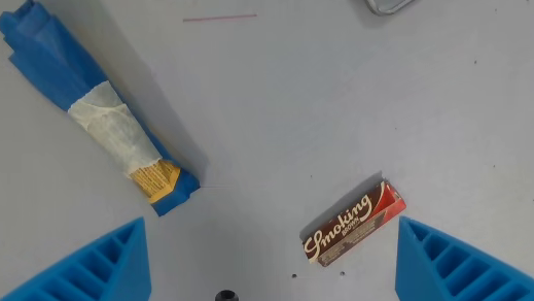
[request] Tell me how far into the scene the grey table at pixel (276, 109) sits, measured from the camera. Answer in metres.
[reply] 0.412 metres from the camera.
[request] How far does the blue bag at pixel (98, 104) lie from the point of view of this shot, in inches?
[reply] About 14.9 inches.
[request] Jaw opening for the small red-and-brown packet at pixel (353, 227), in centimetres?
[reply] Looks like 2.5 centimetres.
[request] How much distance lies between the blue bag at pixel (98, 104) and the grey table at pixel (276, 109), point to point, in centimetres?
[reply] 11.3 centimetres or so.
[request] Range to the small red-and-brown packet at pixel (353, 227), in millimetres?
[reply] It's 425 millimetres away.
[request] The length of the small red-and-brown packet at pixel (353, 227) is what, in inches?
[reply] It's about 3.0 inches long.
